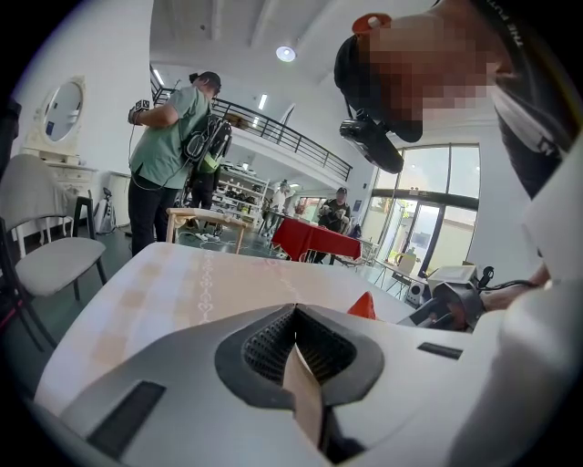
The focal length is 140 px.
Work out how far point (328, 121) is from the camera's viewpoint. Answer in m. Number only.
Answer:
4.53
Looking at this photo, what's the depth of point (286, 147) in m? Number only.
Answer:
4.34
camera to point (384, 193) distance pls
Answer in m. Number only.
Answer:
4.14
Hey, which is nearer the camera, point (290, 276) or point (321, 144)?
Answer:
point (290, 276)
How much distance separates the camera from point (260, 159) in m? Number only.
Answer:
4.32
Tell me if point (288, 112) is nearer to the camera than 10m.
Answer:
Yes
